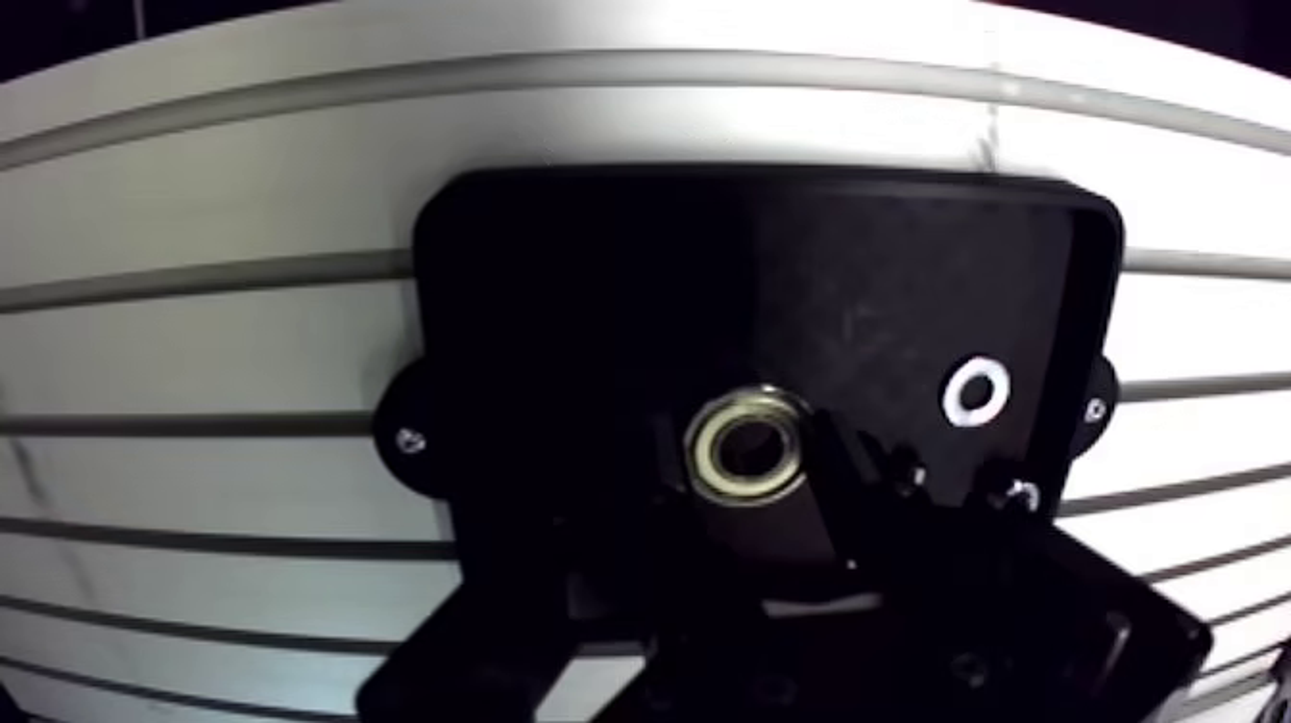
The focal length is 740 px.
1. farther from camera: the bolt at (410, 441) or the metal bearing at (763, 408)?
That's the bolt.
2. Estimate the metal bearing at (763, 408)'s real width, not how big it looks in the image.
About 28 mm, judging by the image.
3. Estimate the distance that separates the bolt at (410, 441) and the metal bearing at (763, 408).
It's about 102 mm.
